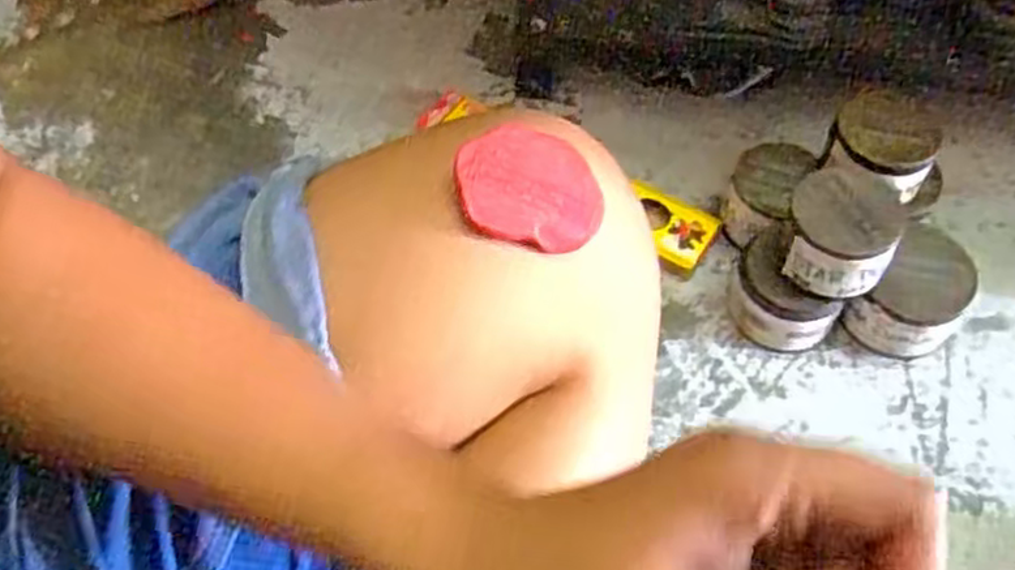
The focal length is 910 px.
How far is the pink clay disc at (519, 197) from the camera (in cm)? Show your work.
Endpoints: (454, 191), (601, 191)
Physical size ≈ 5.8 cm
Size in the image = 601 - 454 = 147 px
Depth = focal length · physical size / size in the image = 910 · 5.8 / 147 = 35.9 cm
